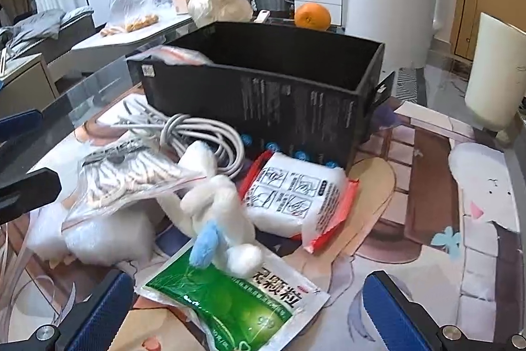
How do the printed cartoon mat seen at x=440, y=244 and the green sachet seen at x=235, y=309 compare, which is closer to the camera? green sachet
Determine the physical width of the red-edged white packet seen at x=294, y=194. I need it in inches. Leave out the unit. 2.1
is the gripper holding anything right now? No, the jaws look open and nothing is gripped between them.
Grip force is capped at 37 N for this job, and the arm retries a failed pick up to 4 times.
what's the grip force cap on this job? Grip force is capped at 37 N.
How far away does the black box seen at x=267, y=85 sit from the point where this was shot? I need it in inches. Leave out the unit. 6.2
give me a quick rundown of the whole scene A table with a cartoon-printed surface has an open black box toward the back and a coiled pale cable in front of it. Nearer the camera are a bag of cotton swabs, a white plush-looking item with a blue part, a white packet with red edges and a green and white sachet. An orange fruit and some household furniture show up in the background.
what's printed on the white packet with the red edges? It has a grid of small black line drawings on its white face.
